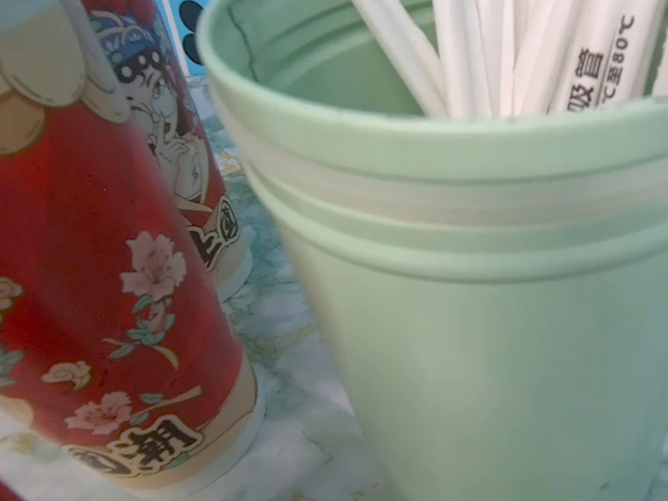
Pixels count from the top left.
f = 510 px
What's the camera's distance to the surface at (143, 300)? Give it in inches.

~6.2 inches

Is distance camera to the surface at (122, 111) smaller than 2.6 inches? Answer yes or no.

no

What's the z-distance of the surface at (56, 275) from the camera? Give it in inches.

~5.6 inches

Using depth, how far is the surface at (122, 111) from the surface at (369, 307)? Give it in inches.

~3.5 inches

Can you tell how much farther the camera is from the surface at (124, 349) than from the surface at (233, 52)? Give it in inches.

~2.4 inches

